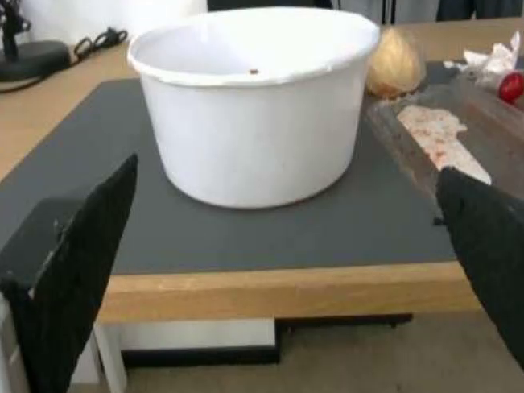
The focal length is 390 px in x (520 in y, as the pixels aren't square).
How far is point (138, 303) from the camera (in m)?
0.268
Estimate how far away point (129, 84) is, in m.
0.599
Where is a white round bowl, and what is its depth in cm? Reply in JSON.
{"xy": [254, 91], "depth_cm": 27.0}
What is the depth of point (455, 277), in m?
0.255
